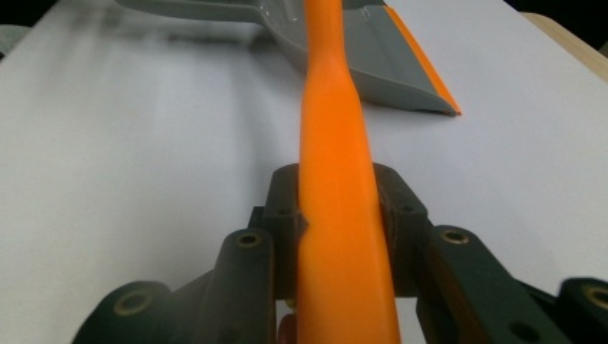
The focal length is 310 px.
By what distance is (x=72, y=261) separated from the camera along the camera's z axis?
13.2 cm

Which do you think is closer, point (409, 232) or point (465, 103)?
point (409, 232)

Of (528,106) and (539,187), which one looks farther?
(528,106)

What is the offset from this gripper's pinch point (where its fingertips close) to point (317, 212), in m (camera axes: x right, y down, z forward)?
(-0.005, 0.004, -0.032)

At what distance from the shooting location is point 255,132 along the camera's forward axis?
195 mm

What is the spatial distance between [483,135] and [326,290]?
200mm

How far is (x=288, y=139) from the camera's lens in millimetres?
194

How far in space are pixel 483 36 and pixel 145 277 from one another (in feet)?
1.238

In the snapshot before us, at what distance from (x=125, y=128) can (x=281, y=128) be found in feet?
0.308

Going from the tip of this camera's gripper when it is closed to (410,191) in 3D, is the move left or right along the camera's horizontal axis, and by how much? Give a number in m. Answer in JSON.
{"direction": "right", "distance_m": 0.020}

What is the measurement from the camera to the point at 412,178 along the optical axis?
184 mm

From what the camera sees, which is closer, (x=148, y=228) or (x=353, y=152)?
(x=353, y=152)

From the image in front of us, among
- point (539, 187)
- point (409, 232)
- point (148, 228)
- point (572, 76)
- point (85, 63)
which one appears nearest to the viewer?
point (409, 232)

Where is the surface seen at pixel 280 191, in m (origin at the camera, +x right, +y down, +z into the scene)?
(-0.006, 0.006, 0.088)

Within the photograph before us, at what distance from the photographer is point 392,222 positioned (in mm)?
75

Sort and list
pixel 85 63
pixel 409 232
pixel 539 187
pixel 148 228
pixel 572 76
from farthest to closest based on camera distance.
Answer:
pixel 572 76, pixel 85 63, pixel 539 187, pixel 148 228, pixel 409 232

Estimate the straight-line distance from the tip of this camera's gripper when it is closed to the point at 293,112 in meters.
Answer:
0.111

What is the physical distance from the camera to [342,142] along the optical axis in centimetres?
8.8

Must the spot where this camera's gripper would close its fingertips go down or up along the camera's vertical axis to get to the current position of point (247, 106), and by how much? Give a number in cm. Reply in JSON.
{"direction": "up", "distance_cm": 5.0}

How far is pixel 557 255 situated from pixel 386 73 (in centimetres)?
16.6

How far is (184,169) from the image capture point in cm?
17.0

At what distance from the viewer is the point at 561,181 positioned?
0.646ft

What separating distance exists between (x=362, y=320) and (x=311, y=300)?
1.2 cm

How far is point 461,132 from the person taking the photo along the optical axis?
218 millimetres

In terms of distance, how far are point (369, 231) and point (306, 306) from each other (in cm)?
2.3

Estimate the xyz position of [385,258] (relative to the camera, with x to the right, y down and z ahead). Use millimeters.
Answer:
(19, 21, 73)

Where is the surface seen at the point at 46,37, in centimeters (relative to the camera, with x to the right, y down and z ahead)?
(-19.8, -10.3, 23.9)
